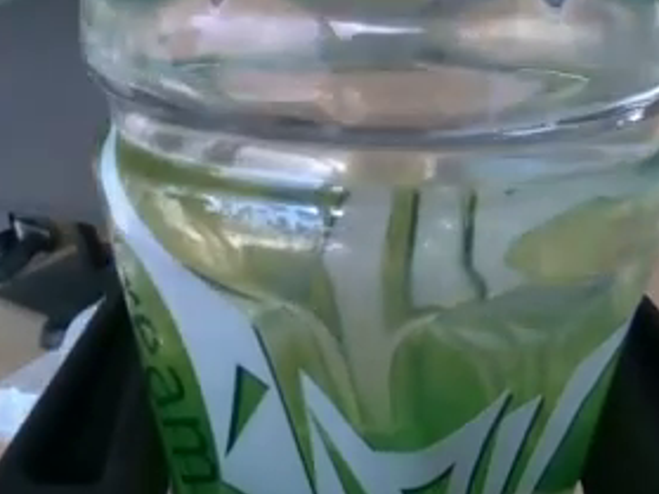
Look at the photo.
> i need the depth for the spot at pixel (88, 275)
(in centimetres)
105.8cm
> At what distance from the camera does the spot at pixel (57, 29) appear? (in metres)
0.932m
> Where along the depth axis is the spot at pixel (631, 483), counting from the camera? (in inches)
3.6in
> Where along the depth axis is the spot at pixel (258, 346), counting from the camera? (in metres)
0.078m
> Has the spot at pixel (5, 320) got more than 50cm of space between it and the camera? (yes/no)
Yes
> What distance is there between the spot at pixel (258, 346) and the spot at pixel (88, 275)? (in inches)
40.6in
